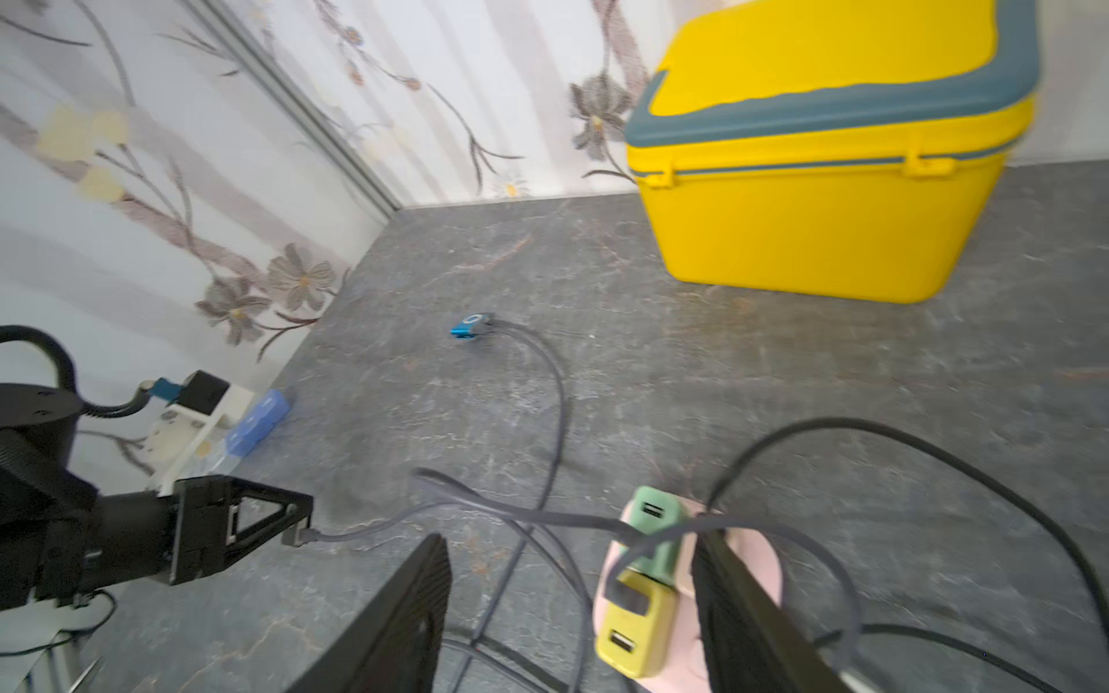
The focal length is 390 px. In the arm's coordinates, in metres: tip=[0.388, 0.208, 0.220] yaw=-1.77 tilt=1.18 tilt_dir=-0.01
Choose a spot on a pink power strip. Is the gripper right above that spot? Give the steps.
Pink power strip: pixel (752, 544)
Spot straight below the gripper: (704, 629)
Offset right in the picture ~ 0.041 m
Offset up in the picture ~ 0.036 m
Picture right, in the arm's axes = (cos(yaw), sin(yaw)) = (cos(-1.77), sin(-1.77)) = (-0.198, -0.980)
Picture up, in the arm's axes = (-sin(yaw), cos(yaw)) = (0.980, -0.198)
Move = offset right * picture right + offset up * picture up = 0.041 * (-0.198, -0.980) + 0.036 * (0.980, -0.198) = (0.027, -0.047) m
Target = tip + move = (0.388, 0.208) + (0.027, -0.047) = (0.415, 0.161) m
Length of the move = sqrt(0.027**2 + (-0.047)**2) = 0.054 m
Lined up (within 0.02 m)? 0.054 >= 0.02, so no
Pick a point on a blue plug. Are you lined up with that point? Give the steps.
Blue plug: pixel (475, 325)
Spot straight below the gripper: (704, 629)
Offset right in the picture ~ -0.203 m
Offset up in the picture ~ 0.280 m
Picture right, in the arm's axes = (cos(yaw), sin(yaw)) = (cos(-1.77), sin(-1.77)) = (-0.198, -0.980)
Picture up, in the arm's axes = (-sin(yaw), cos(yaw)) = (0.980, -0.198)
Move = offset right * picture right + offset up * picture up = -0.203 * (-0.198, -0.980) + 0.280 * (0.980, -0.198) = (0.315, 0.143) m
Target = tip + move = (0.388, 0.208) + (0.315, 0.143) = (0.703, 0.351) m
Length of the move = sqrt(0.315**2 + 0.143**2) = 0.346 m
Lined up (within 0.02 m)? 0.346 >= 0.02, so no
